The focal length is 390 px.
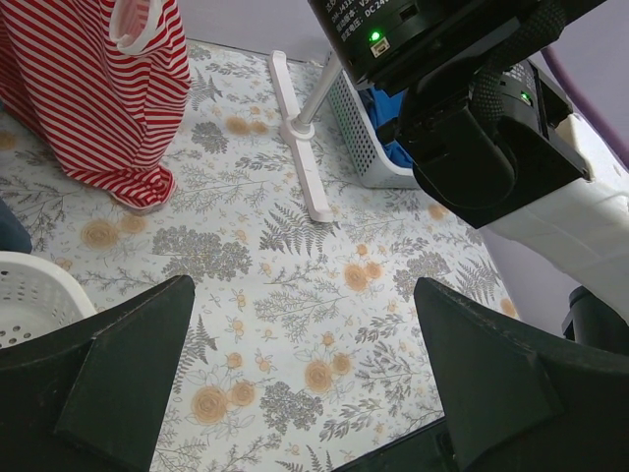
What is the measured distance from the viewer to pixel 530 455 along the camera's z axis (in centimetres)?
7.6

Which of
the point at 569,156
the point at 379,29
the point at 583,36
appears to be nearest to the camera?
the point at 379,29

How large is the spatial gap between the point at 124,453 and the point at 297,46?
0.817 meters

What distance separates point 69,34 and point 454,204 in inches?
14.83

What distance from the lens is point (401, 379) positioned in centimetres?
56.9

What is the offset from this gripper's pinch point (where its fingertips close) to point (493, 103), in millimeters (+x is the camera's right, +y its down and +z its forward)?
(76, -72, 3)

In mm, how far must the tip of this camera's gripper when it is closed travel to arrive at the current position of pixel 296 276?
415

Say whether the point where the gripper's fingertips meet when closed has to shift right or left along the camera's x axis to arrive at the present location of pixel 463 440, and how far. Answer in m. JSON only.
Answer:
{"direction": "right", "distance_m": 0.045}

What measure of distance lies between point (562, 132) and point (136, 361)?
0.206 m

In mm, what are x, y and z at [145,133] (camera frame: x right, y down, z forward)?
(-174, -115, 415)

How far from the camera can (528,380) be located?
7.4 cm

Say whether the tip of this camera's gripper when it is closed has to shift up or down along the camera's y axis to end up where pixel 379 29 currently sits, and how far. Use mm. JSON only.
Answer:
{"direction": "up", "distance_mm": 97}

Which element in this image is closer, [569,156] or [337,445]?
[569,156]

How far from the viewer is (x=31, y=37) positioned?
0.352m

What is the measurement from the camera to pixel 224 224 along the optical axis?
0.544 meters

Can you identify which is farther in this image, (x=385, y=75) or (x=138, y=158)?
(x=138, y=158)

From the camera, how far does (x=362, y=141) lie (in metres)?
0.673

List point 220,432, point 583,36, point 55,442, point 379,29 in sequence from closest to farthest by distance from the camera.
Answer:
point 55,442 < point 379,29 < point 220,432 < point 583,36

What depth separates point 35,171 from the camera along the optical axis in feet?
1.492

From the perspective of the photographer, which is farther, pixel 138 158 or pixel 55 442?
pixel 138 158

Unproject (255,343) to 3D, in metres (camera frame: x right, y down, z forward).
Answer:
(-0.066, 0.132, 0.488)

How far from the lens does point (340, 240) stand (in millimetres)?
633

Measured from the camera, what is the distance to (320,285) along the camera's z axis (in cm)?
57.6

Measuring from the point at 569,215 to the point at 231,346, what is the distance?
389 mm

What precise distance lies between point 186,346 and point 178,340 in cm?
33.9

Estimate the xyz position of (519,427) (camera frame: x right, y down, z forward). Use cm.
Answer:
(4.3, 3.8, 7.8)

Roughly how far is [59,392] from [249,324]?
0.434 m
